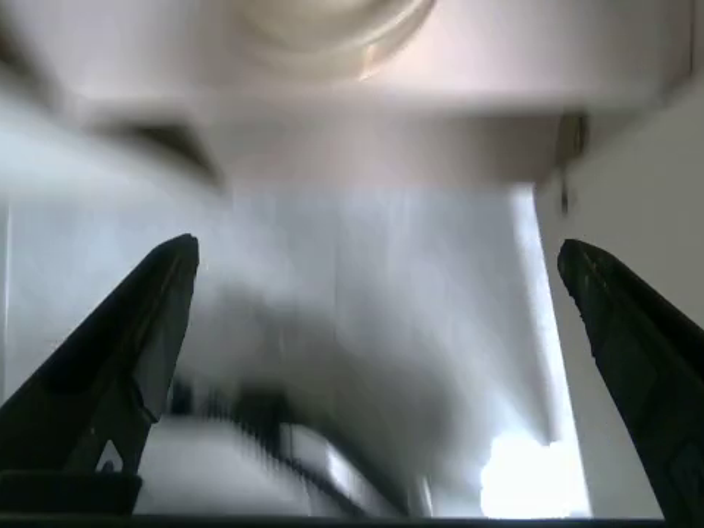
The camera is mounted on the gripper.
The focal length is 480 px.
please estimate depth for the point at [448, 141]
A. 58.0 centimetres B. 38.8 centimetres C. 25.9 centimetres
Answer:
A
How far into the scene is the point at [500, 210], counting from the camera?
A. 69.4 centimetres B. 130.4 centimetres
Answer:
A
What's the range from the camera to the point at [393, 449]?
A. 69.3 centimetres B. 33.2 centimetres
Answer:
A
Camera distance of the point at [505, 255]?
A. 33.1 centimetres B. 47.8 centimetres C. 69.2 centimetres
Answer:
C
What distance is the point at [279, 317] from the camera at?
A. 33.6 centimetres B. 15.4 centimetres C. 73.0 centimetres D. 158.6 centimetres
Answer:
C
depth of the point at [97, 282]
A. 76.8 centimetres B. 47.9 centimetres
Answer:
A
